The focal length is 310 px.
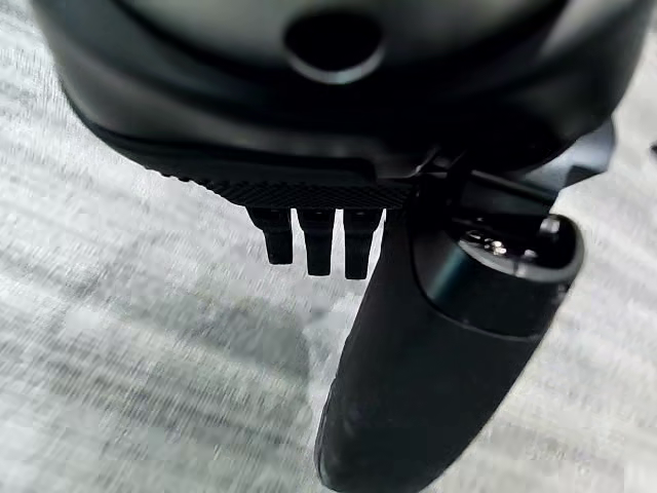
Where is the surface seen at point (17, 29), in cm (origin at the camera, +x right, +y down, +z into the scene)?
(-25.4, -17.9, 23.2)

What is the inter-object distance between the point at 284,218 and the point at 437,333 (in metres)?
0.09

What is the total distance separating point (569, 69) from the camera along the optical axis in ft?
0.13

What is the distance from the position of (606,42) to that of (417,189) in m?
0.03

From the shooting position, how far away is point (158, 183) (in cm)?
22.4

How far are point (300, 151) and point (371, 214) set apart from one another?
0.06 m

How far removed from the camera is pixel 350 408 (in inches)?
3.29

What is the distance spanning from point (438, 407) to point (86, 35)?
9.0 cm

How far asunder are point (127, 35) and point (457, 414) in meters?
0.09

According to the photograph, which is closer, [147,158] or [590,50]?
[590,50]

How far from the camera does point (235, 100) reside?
0.05m

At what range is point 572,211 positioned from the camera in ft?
1.27

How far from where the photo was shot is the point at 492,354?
6.0 centimetres

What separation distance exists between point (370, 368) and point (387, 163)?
0.05 m

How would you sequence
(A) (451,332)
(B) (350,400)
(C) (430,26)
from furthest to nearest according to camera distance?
(B) (350,400), (A) (451,332), (C) (430,26)

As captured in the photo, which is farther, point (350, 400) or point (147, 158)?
point (350, 400)

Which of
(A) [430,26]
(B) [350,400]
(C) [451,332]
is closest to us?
(A) [430,26]

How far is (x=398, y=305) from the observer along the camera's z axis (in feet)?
0.21

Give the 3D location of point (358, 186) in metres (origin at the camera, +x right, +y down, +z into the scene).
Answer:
(0.003, -0.015, 0.066)

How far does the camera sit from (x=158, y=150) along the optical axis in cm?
5.8

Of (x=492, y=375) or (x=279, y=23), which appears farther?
(x=492, y=375)

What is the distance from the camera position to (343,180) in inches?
2.47

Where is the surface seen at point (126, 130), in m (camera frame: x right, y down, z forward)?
(-0.038, -0.022, 0.054)
